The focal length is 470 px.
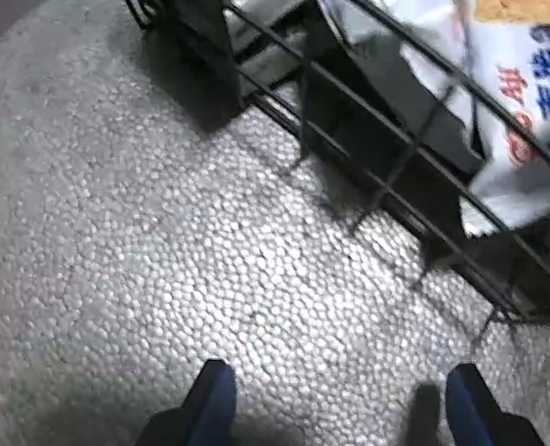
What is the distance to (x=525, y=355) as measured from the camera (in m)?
0.140

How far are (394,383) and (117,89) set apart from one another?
0.450ft

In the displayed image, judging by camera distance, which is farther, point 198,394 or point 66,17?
point 66,17

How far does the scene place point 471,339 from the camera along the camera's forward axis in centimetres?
14.1

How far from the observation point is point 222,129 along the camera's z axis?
6.08 inches

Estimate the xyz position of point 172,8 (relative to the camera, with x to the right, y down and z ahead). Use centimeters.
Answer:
(-3.3, -6.6, 13.1)

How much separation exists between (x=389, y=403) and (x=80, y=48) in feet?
0.553

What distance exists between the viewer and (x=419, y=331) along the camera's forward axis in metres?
0.140

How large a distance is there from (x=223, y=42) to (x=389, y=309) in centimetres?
9.4

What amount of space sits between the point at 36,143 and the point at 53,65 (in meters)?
0.034

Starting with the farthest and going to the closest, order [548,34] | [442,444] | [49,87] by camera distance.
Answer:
[49,87], [442,444], [548,34]

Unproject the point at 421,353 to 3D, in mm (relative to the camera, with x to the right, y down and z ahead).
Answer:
(46, 41, 138)

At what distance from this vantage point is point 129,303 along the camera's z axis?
13.7cm

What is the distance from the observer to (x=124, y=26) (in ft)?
0.546

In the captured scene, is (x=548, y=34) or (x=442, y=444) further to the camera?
(x=442, y=444)

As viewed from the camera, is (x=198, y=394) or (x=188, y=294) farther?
(x=188, y=294)

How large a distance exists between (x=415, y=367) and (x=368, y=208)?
0.053 metres

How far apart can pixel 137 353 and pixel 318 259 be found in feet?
0.206

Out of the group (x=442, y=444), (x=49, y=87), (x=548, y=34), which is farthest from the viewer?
(x=49, y=87)

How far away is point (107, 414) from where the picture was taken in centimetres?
12.6

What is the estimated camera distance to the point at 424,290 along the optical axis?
14.3cm

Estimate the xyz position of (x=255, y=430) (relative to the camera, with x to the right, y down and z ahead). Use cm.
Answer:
(-0.7, 6.1, 13.0)

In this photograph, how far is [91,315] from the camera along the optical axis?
13.5cm
